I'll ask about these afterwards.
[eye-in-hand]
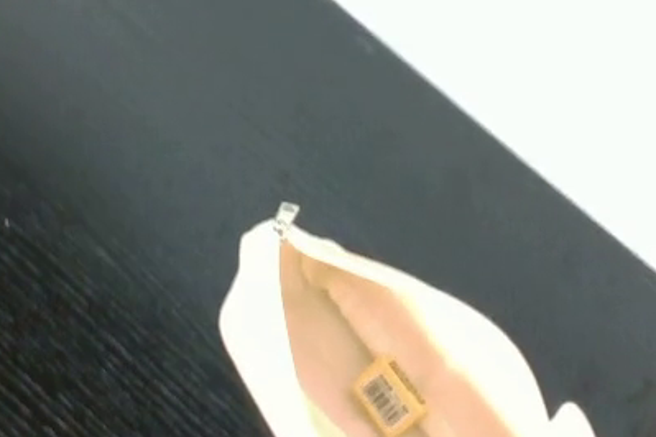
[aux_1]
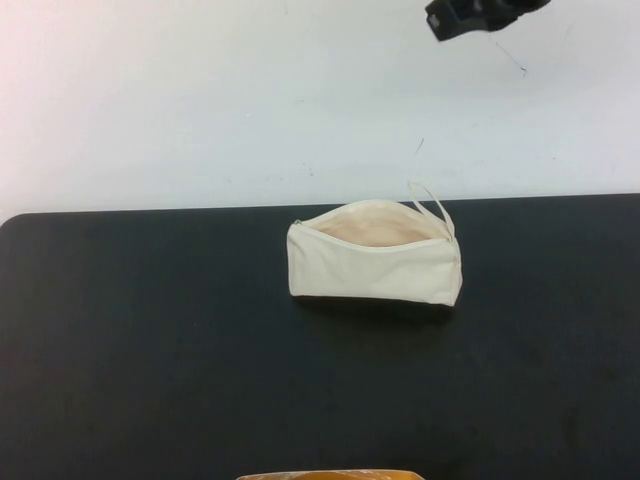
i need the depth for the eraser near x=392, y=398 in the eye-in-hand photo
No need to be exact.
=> About 0.45 m
